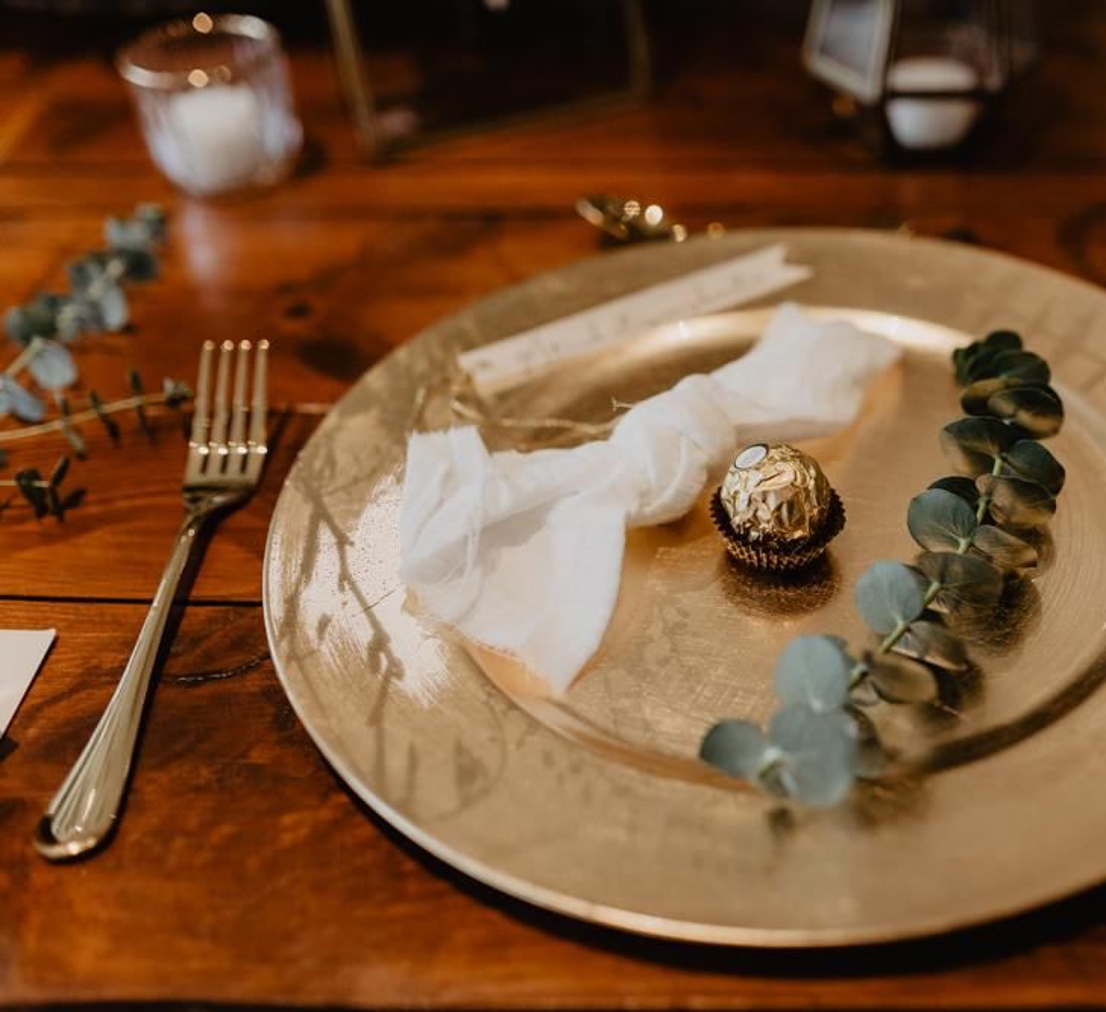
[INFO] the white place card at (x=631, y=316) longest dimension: 13.2 centimeters
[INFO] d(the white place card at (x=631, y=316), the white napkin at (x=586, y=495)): 12.6 centimeters
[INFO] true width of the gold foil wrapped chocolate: 3.8 centimeters
